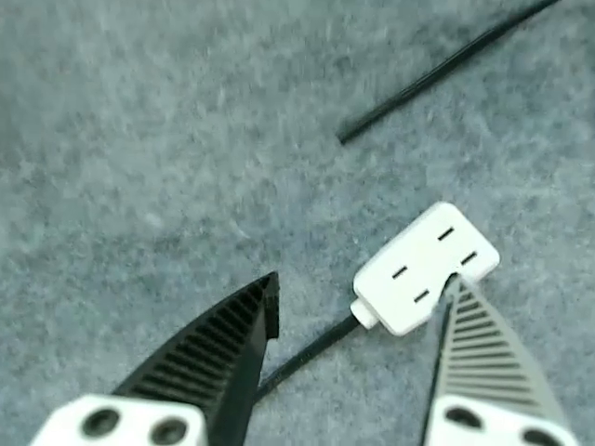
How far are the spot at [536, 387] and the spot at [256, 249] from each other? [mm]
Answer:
117
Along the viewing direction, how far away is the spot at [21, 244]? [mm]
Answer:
191
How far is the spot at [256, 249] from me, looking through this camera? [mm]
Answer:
178
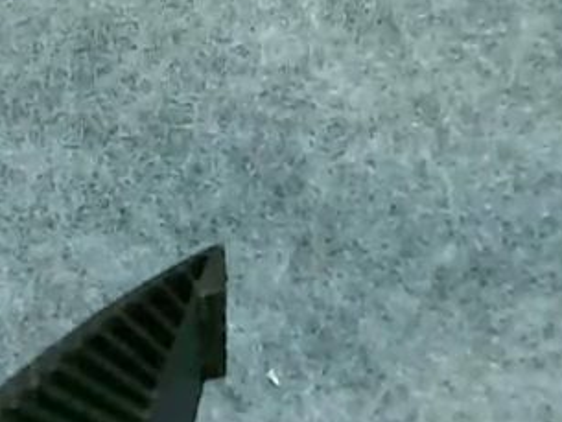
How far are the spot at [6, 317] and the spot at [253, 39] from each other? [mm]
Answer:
72
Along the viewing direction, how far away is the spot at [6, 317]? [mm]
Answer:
164
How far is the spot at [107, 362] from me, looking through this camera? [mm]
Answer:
103
